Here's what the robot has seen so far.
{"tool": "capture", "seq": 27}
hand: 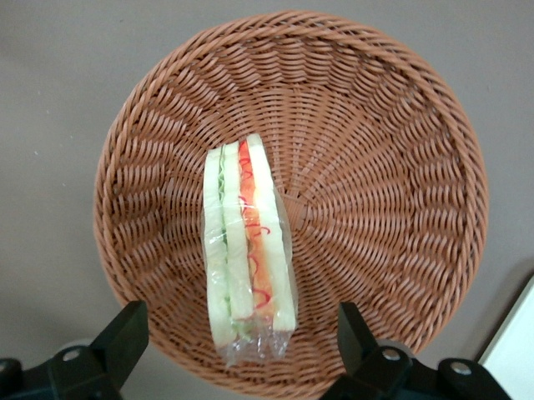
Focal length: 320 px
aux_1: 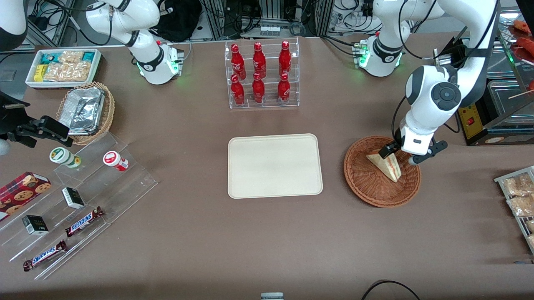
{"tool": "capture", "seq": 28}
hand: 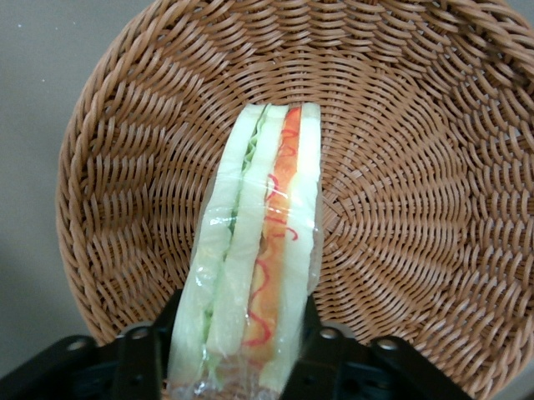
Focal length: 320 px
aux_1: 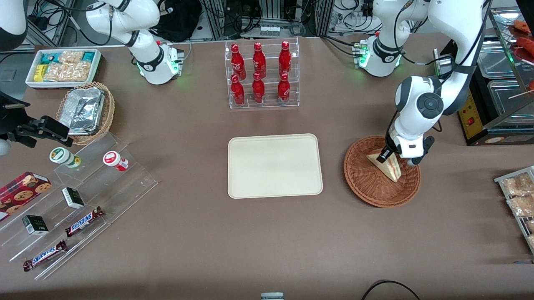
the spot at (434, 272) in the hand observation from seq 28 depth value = 22.4 cm
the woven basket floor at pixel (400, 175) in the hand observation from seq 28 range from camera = 21.4 cm
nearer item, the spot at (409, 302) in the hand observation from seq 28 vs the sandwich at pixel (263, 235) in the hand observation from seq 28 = the sandwich at pixel (263, 235) in the hand observation from seq 28
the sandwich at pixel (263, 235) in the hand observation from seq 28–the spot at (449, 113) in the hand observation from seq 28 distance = 15.1 cm
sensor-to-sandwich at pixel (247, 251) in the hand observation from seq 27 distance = 20.0 cm
